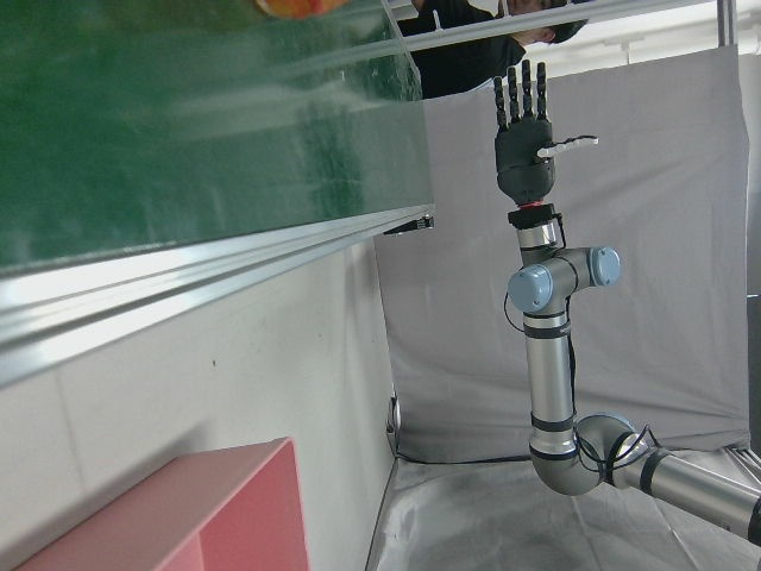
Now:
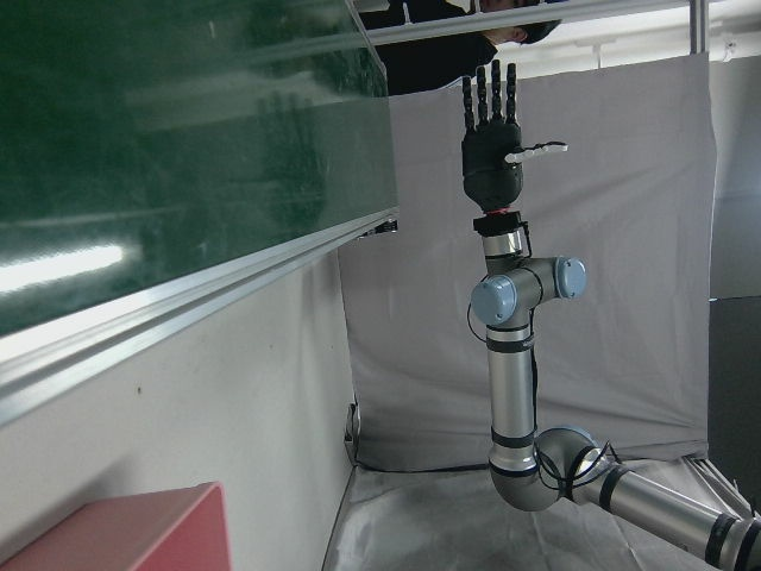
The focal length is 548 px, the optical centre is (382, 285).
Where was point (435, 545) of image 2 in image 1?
[478, 529]
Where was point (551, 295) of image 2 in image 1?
[586, 283]
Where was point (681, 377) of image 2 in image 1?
[720, 367]
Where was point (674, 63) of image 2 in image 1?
[703, 57]
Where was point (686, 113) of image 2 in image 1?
[717, 105]
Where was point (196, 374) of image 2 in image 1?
[259, 354]
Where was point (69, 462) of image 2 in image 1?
[163, 419]
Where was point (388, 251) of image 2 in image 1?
[424, 249]
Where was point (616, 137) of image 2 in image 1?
[647, 130]
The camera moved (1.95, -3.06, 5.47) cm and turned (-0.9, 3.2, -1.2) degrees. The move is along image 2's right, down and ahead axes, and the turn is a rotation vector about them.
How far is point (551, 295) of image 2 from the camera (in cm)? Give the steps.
Match in image 1: (586, 283)
Lens distortion: small
With the camera's turn undone = (586, 283) rotated by (0.9, -3.2, 1.2) degrees = (552, 278)
Disparity in y = 278 - 295 = -17 px
Pixels from centre = 278 - 285 = -7 px
Depth = (focal length * move down - pixels from centre * move ahead) / disparity = (548 * (-3.06) - (-7) * 5.47) / (-17) = (-1676.88 - (-38.29)) / (-17) = -1638.59 / (-17) = 96.4 cm
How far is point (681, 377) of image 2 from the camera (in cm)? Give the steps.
Match in image 1: (720, 367)
Lens distortion: small
With the camera's turn undone = (720, 367) rotated by (0.9, -3.2, 1.2) degrees = (677, 362)
Disparity in y = 362 - 377 = -15 px
Pixels from centre = 362 - 285 = 77 px
Depth = (focal length * move down - pixels from centre * move ahead) / disparity = (548 * (-3.06) - 77 * 5.47) / (-15) = (-1676.88 - 421.19) / (-15) = -2098.07 / (-15) = 139.9 cm
